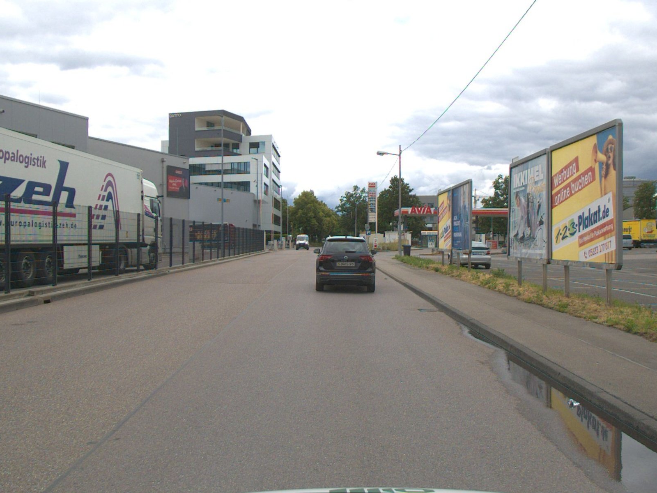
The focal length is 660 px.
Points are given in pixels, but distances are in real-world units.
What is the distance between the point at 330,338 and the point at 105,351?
3.33 metres

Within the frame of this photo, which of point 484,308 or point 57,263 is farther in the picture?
point 57,263

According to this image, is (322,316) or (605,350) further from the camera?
(322,316)

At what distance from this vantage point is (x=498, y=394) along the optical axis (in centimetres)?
676

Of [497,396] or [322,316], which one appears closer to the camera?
[497,396]

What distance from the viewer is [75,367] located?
26.2 ft

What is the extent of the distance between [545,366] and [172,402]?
4604mm

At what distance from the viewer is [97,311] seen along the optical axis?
13.9 meters

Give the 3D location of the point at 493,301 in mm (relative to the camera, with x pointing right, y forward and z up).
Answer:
(3864, 15435, -1235)

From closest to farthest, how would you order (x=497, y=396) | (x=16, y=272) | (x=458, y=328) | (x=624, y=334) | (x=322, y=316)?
1. (x=497, y=396)
2. (x=624, y=334)
3. (x=458, y=328)
4. (x=322, y=316)
5. (x=16, y=272)

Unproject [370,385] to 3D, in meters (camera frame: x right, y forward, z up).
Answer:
(0.45, 7.06, -1.41)

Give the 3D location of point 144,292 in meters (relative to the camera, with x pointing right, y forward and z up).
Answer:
(-5.20, 18.90, -1.23)

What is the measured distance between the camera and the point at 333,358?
8.69 meters

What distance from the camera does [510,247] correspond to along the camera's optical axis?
65.7ft

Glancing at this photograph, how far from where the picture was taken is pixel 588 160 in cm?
1414

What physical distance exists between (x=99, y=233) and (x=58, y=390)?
679 inches

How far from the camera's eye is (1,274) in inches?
566

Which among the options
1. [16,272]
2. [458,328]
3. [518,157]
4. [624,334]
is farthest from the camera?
[518,157]

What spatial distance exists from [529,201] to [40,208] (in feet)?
41.8

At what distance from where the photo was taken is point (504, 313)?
13106 mm

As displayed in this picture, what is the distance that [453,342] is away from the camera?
10.2 metres

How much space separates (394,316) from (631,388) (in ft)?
24.3

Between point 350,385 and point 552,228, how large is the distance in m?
10.8
